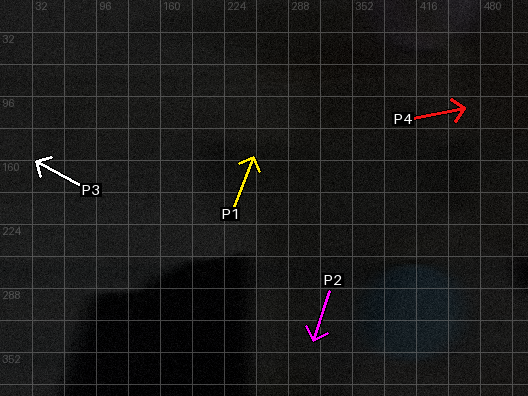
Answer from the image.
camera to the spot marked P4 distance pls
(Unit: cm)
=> 43 cm.
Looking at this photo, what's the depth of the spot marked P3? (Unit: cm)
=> 44 cm.
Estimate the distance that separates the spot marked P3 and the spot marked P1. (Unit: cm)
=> 16 cm.
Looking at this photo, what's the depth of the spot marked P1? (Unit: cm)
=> 44 cm.
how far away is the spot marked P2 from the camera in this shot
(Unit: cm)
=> 47 cm.
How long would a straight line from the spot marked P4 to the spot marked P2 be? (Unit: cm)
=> 21 cm.
